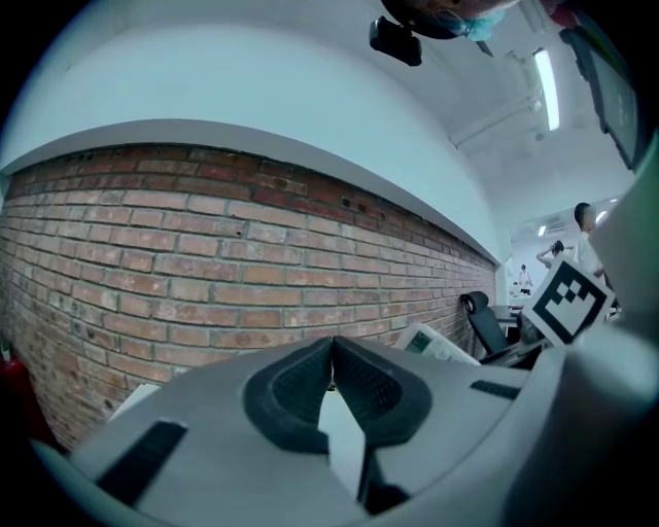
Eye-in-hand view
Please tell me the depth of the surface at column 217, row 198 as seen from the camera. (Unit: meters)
Roughly 0.356m
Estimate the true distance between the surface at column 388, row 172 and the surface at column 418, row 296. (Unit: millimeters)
Roughly 564mm
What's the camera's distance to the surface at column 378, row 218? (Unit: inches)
Roughly 24.2in
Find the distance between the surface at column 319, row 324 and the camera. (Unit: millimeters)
Roughly 440mm
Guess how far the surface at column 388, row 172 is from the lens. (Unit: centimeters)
Roughly 48.8cm
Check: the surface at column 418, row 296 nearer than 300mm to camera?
No
